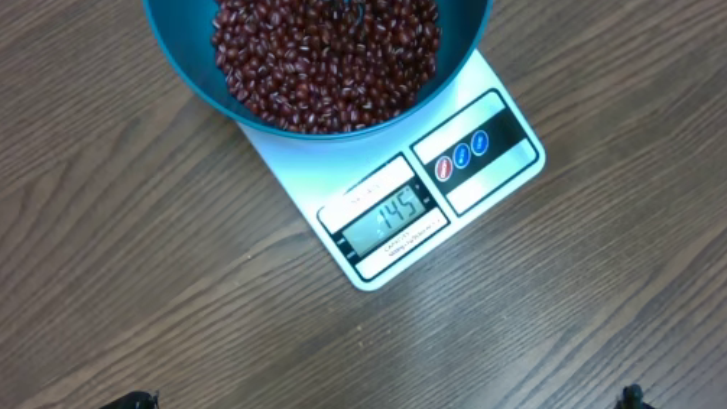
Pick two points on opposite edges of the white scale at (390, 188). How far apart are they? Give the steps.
Physical span ≈ 15.2 cm
Opposite edges: (302, 212), (496, 76)
Span in the image = √((496 − 302)² + (212 − 76)²) = 237 px
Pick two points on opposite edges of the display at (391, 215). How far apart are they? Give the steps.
Physical span ≈ 5.1 cm
Opposite edges: (351, 244), (416, 198)
Span in the image = √((416 − 351)² + (244 − 198)²) = 80 px
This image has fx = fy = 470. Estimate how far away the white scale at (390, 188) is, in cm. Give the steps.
Depth = focal length × physical span ÷ span in the image = 470 × 15.2 ÷ 237 = 30.1 cm
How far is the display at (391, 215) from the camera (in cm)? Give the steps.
Depth = focal length × physical span ÷ span in the image = 470 × 5.1 ÷ 80 = 30.0 cm
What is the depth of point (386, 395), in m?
0.315
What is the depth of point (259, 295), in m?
0.316
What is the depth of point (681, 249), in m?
0.322
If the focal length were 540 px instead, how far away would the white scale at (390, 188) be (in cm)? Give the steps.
Depth = focal length × physical span ÷ span in the image = 540 × 15.2 ÷ 237 = 34.6 cm
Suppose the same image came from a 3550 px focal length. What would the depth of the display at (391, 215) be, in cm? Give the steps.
Depth = focal length × physical span ÷ span in the image = 3550 × 5.1 ÷ 80 = 226.3 cm
